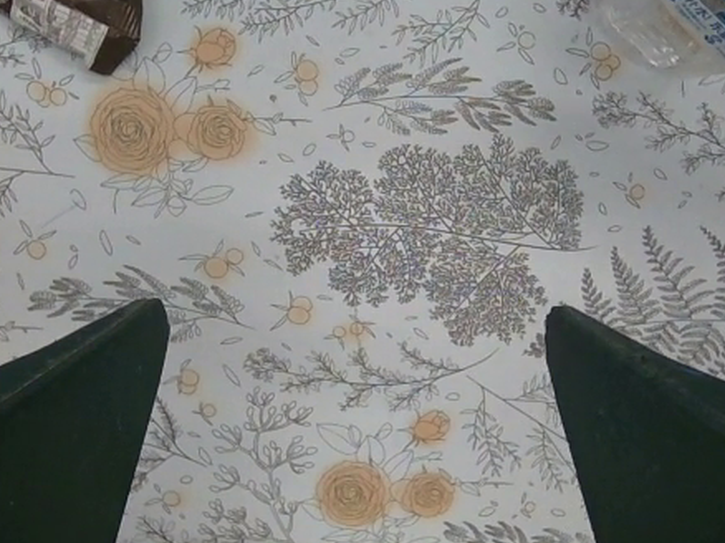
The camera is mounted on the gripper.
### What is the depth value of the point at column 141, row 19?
29.5 centimeters

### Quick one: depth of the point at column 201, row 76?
30.5 centimeters

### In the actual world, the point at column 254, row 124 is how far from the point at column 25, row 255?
13.2 centimeters

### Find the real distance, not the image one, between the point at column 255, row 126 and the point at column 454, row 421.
18.4 centimeters

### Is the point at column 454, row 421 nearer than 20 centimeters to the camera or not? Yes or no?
no

